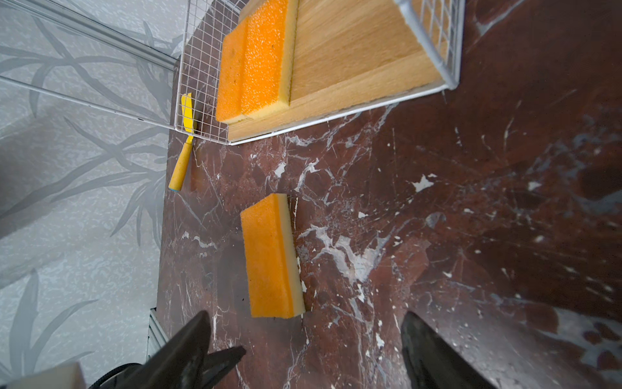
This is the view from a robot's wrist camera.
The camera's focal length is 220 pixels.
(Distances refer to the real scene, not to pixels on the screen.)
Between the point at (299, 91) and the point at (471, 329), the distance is 22.3 centimeters.
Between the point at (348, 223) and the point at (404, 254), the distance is 5.0 centimeters.
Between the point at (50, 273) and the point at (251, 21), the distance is 72.7 centimeters.
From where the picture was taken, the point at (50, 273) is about 53.7 centimeters away.
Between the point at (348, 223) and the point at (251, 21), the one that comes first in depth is the point at (348, 223).
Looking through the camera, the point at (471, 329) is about 12.4 centimeters away.
